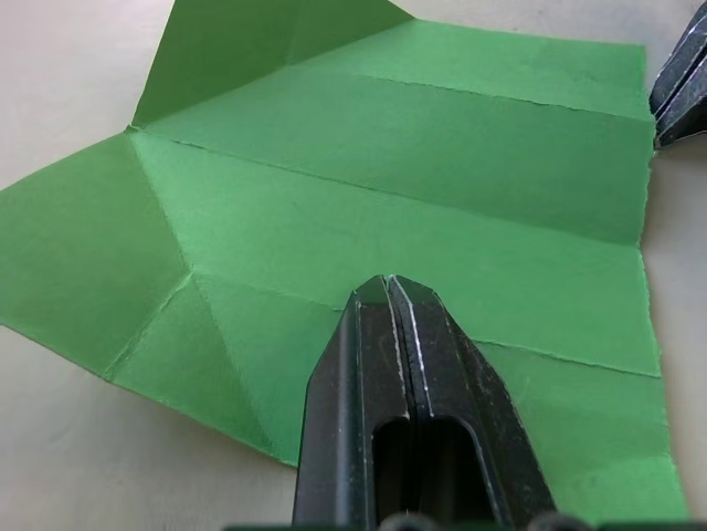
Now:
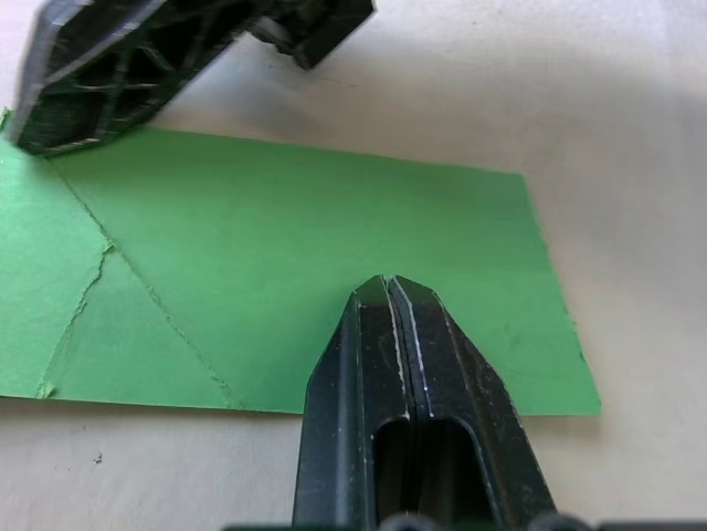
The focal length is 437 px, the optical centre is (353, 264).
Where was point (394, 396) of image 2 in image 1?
on the gripper
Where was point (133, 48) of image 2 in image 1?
moved
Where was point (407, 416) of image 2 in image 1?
on the gripper
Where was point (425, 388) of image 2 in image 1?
on the gripper
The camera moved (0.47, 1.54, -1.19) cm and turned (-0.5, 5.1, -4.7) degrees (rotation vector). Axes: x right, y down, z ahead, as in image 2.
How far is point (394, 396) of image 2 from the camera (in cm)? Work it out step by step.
Same point in image 1: it moves with the camera, so can't triangulate
Estimated depth ≈ 6.1 cm
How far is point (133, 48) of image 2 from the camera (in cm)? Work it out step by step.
Same point in image 1: it moved, so can't triangulate
Estimated depth ≈ 8.9 cm
